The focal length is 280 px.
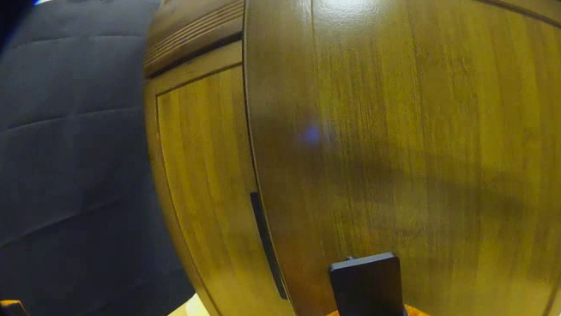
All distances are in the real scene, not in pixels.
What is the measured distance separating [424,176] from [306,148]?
71 millimetres

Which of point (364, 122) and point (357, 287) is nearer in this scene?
point (357, 287)

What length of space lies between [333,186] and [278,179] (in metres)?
0.031

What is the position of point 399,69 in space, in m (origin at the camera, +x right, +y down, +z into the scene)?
(0.062, -0.058, 0.138)

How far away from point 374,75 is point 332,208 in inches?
3.45

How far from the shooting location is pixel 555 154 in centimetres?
12.8

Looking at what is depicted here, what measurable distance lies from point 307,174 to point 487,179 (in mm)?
115

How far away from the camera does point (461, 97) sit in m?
0.135

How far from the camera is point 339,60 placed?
14.2cm

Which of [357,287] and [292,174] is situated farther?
[292,174]

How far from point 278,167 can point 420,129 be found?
8.4 cm

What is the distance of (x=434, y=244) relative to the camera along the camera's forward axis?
147 millimetres

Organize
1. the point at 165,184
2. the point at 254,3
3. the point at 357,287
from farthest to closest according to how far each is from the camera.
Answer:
the point at 165,184 → the point at 254,3 → the point at 357,287

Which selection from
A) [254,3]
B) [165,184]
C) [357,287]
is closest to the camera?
[357,287]

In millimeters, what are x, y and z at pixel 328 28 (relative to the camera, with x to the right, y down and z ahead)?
(20, -84, 141)

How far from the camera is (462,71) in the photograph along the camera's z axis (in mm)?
133

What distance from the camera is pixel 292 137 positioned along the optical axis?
14.8cm

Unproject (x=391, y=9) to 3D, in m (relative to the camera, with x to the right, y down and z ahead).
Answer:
(0.056, -0.103, 0.134)

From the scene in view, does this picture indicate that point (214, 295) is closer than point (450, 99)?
No

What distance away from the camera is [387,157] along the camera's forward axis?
0.146m

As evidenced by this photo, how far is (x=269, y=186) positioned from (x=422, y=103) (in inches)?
3.98

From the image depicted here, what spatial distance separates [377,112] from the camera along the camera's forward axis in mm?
144

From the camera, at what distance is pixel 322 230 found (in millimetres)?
151
